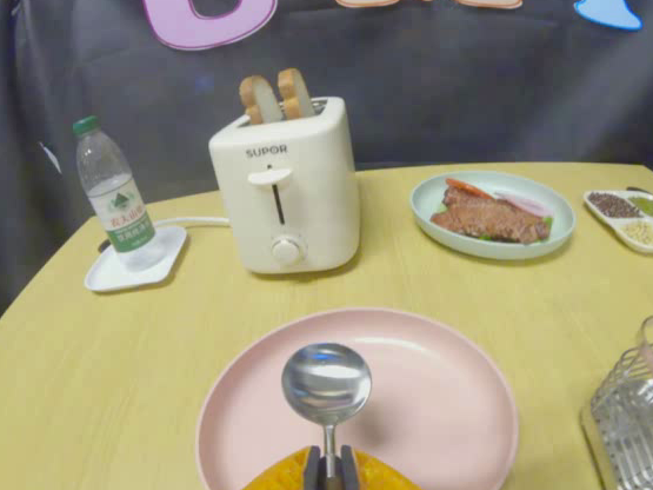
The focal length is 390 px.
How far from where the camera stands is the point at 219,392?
246 mm

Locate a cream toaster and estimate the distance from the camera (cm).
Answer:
[285,190], 35.1 cm

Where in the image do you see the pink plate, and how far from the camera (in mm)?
[445, 414], 229 mm

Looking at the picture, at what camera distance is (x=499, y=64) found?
587 millimetres

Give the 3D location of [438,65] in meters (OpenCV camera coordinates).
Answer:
(0.196, -0.382, 0.609)

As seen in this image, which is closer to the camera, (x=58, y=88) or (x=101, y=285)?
(x=101, y=285)

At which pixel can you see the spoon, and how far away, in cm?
(326, 386), 15.1 cm

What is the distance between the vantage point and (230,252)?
486 millimetres

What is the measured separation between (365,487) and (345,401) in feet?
0.168

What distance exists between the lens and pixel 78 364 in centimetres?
32.0

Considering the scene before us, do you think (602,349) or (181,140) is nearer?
(602,349)

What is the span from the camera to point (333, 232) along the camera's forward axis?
1.257 ft

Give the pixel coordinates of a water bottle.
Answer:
(114,196)

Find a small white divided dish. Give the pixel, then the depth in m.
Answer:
[645, 219], 0.413 m

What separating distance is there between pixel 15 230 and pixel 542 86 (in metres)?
1.135

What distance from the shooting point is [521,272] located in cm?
37.8

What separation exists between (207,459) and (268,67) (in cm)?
68.9

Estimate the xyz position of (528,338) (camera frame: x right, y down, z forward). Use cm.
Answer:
(17.4, 8.6, 28.9)

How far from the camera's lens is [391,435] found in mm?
220

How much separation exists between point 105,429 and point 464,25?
32.44 inches

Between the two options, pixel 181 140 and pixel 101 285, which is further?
pixel 181 140

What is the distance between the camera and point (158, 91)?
65.8 centimetres
